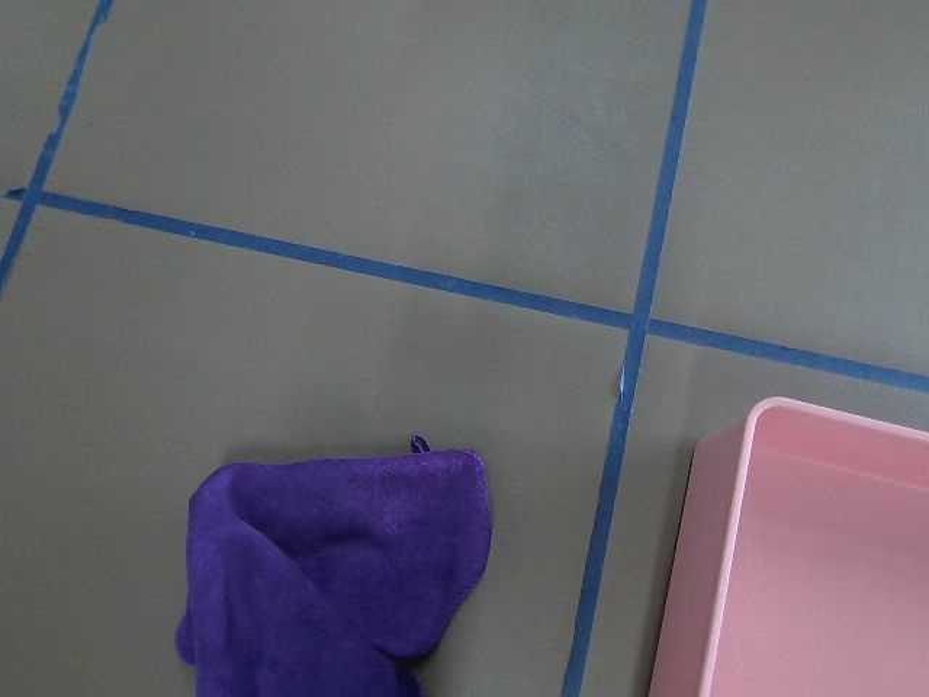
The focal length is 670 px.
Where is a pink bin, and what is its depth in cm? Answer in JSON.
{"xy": [799, 594], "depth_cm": 37.8}
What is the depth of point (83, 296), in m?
0.427
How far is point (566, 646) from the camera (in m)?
0.380
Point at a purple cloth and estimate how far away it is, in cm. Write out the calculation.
Location: (334, 569)
Opposite edges: (187, 573), (482, 573)
Span in the image = 482 - 187 = 295 px
Physical span ≈ 15.9 cm
Distance from the camera = focal length × physical span / span in the image = 670 × 15.9 / 295 = 36.1 cm
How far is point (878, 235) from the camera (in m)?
0.422
